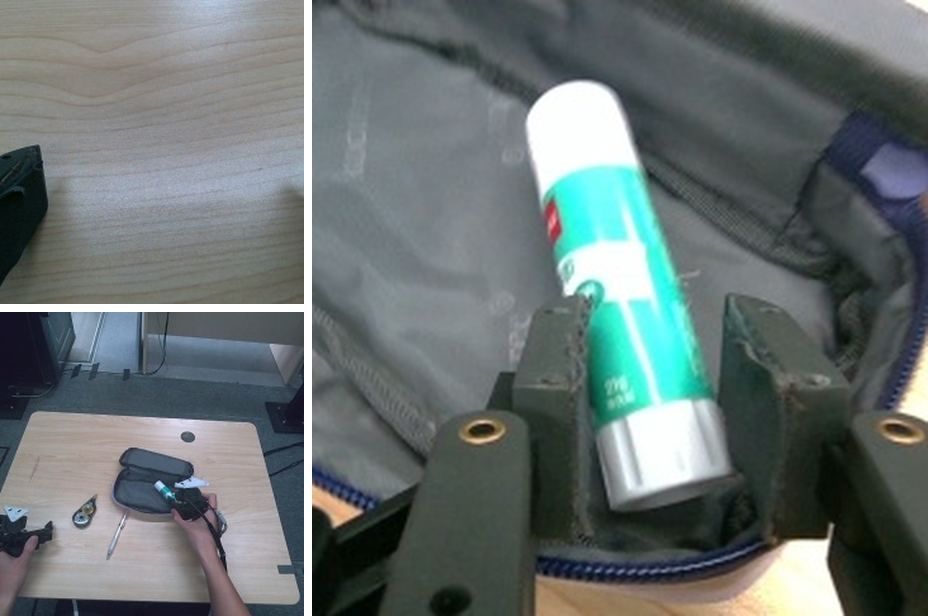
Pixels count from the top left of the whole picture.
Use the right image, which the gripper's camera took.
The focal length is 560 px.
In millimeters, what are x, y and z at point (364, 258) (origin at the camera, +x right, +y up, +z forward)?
(-62, 12, 135)

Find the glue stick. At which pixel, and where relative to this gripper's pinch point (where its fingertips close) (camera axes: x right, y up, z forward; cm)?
(621, 271), offset (-0.7, 1.5, -1.6)

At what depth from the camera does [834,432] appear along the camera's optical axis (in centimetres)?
7.3

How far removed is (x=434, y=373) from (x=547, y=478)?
5.8 centimetres

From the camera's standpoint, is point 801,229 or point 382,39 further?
point 382,39

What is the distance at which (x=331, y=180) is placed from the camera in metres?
0.147

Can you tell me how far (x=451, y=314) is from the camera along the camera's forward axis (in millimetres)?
130

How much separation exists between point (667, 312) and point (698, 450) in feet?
0.075

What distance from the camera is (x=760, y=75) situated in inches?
4.98

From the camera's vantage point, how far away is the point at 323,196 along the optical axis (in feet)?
0.471

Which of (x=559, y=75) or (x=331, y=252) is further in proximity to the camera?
(x=559, y=75)

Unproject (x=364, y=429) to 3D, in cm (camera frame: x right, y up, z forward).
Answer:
(-5.4, -2.6, 11.7)

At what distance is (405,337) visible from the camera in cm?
12.5

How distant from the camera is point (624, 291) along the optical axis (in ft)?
0.307

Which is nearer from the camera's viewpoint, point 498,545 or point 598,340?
point 498,545

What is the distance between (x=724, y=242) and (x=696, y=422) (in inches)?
2.84

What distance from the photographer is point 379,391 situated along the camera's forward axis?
0.120 metres

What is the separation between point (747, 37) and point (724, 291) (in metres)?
0.059
